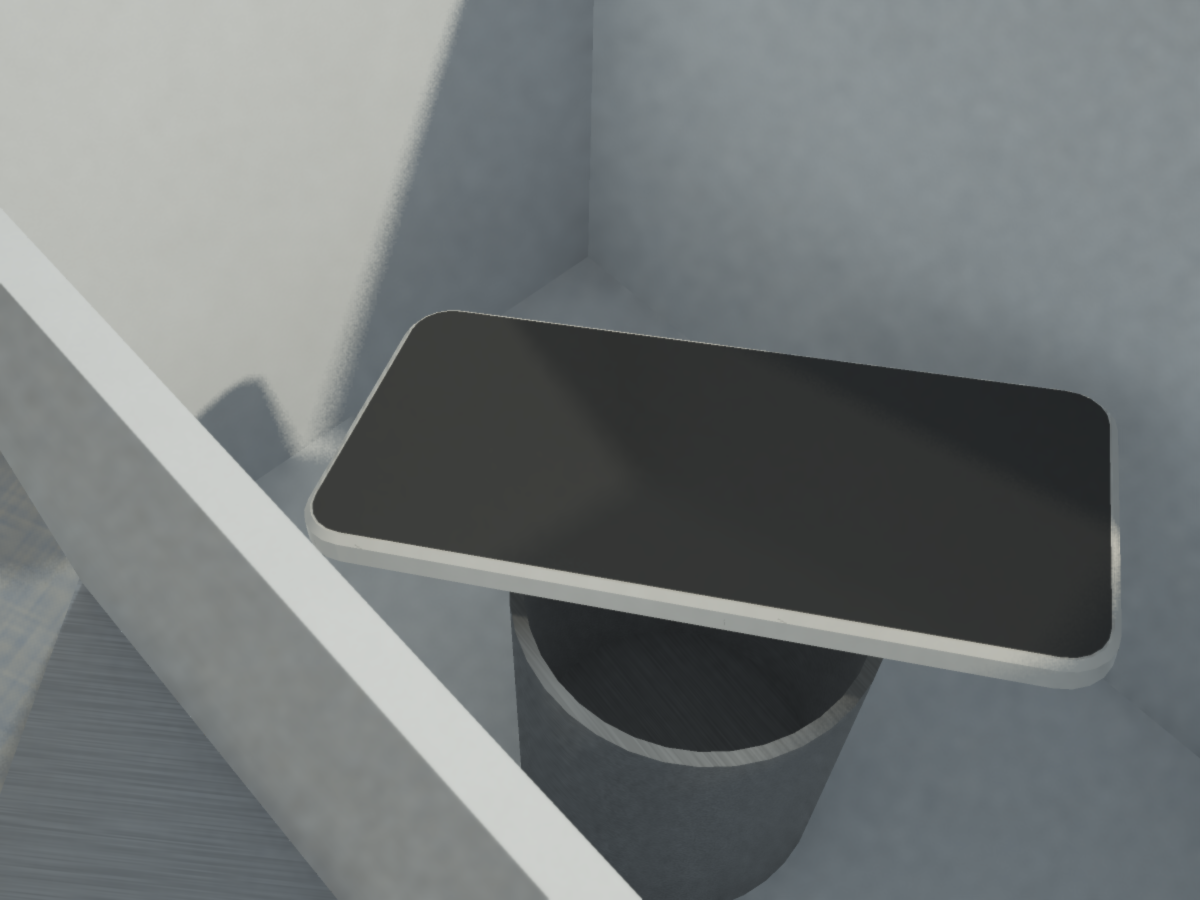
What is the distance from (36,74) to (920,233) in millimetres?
201

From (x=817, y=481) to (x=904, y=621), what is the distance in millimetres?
39

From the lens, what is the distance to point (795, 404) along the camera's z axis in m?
0.288

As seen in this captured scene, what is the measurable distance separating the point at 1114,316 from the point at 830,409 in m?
0.068

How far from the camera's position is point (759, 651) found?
36.3 centimetres

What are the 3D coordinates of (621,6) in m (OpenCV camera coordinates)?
(0.006, -0.121, 0.364)

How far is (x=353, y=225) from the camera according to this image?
36.1cm

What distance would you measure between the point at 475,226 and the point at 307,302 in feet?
0.199

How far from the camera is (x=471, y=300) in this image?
425 mm

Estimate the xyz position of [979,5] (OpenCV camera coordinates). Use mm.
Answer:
(78, -91, 273)

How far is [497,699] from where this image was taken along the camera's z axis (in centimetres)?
36.6

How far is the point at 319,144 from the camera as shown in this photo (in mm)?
332

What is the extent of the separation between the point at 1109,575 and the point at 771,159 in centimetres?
15.3

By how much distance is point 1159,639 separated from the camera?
1.133ft

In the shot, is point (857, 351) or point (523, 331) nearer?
point (523, 331)

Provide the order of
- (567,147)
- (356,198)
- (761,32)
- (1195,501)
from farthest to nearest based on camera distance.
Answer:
(567,147) → (356,198) → (761,32) → (1195,501)

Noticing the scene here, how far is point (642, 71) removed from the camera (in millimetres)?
374

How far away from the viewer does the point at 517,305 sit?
1.462ft

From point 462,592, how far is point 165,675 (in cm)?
8.5

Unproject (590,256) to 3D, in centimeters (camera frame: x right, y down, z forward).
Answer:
(-0.3, -6.6, 45.7)

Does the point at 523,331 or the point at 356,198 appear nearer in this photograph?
the point at 523,331

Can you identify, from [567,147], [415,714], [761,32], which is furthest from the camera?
[567,147]
